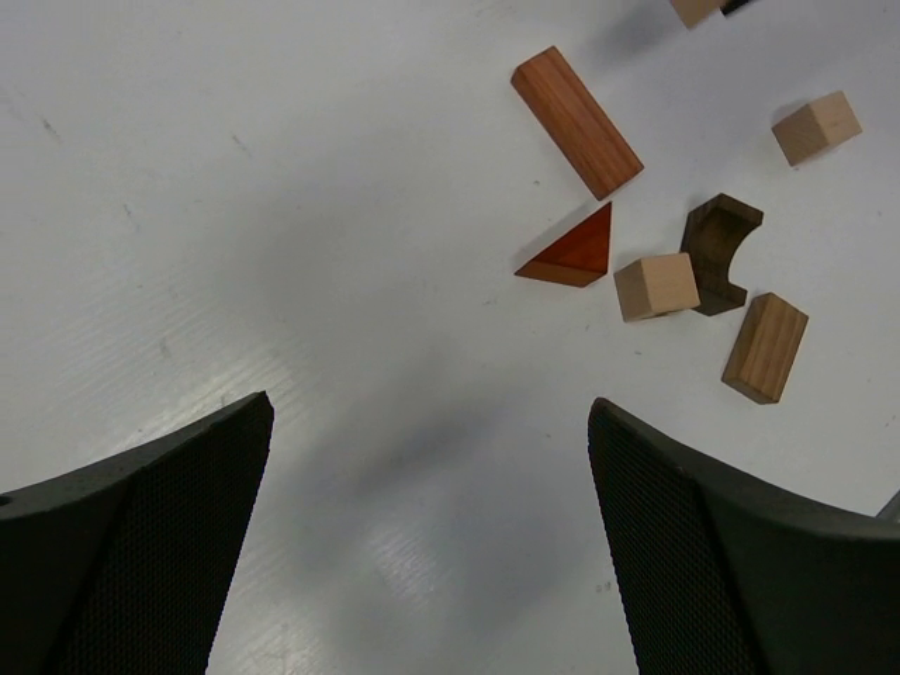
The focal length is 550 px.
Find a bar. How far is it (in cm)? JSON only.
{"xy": [577, 121], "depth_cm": 31.1}
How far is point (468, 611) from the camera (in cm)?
26.8
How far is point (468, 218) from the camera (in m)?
0.30
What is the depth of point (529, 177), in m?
0.31
